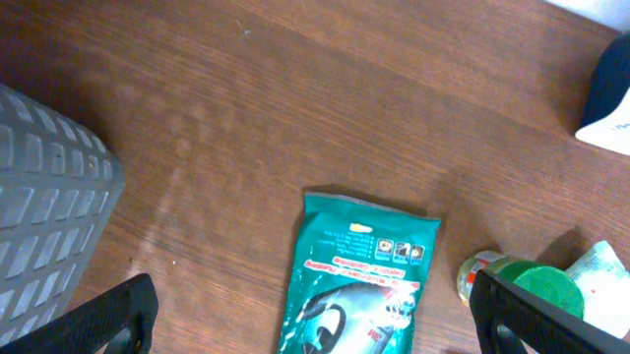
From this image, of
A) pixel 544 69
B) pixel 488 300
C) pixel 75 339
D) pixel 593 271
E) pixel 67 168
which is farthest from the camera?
pixel 544 69

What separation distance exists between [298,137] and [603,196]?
1.138 feet

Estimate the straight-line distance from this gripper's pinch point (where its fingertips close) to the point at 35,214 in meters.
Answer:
0.205

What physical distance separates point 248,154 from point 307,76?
10.7 centimetres

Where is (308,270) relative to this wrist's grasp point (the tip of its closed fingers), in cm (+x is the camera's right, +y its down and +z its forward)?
(-0.7, 5.9, 22.3)

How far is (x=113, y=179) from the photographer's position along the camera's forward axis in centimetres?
29.9

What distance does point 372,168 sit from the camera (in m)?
0.344

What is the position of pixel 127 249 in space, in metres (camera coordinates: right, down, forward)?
(-0.193, 0.073, 0.324)

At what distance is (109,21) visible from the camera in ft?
1.129

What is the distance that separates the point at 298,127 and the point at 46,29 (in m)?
0.290

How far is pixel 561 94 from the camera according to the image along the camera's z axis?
1.189 ft

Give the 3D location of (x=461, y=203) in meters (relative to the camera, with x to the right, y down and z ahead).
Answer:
(0.157, 0.028, 0.345)

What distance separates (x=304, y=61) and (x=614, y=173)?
0.371 meters

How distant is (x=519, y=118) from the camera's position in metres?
0.357

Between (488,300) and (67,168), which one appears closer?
(488,300)

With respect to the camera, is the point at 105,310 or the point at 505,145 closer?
the point at 105,310

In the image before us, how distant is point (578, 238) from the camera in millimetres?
348

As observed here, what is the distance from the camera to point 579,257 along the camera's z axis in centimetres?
34.6

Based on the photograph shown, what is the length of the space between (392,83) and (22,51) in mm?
398

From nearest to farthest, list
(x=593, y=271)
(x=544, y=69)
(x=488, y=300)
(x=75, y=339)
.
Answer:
(x=75, y=339), (x=488, y=300), (x=593, y=271), (x=544, y=69)

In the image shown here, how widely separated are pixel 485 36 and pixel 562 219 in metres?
0.223

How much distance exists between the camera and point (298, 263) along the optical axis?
12.59 inches

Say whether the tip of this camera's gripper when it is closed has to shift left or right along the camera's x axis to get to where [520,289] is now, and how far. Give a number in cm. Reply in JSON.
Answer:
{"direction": "right", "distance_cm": 5.4}

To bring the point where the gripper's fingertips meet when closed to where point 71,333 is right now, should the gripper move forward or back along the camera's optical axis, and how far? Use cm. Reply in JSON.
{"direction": "back", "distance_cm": 3.2}

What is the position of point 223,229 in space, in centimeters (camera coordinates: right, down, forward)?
(-9.5, 5.4, 33.1)

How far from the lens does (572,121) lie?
0.360 meters
